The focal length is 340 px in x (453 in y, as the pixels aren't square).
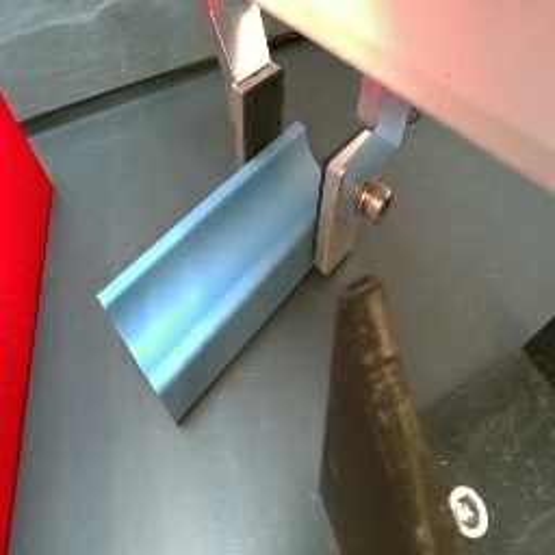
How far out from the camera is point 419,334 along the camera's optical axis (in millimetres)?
126

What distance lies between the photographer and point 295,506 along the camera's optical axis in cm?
10.2

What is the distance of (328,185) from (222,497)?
0.266 feet

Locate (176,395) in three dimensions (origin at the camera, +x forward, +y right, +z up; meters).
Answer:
(0.108, -0.030, -0.028)

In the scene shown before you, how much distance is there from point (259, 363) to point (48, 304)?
0.095 m

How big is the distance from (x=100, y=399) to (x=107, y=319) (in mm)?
27

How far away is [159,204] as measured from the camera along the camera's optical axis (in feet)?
0.562

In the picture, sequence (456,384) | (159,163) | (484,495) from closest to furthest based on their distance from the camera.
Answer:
1. (484,495)
2. (456,384)
3. (159,163)

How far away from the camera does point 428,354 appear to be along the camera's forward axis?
0.122 m

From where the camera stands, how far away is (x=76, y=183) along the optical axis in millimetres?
185

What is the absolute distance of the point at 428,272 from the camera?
5.47 inches

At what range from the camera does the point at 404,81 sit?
61 millimetres

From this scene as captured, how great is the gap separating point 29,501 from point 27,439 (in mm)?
17

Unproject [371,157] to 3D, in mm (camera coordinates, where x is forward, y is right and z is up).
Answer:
(106, 32, 29)

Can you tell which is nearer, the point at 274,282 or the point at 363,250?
the point at 274,282

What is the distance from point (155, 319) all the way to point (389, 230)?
0.103 m

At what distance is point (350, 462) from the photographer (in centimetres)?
6.1

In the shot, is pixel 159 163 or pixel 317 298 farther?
pixel 159 163

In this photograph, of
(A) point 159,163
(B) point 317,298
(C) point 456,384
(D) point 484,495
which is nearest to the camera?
(D) point 484,495

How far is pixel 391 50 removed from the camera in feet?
0.200

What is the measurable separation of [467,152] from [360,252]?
78mm

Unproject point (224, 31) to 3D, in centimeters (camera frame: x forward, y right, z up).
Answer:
(11.7, -1.6, 6.5)
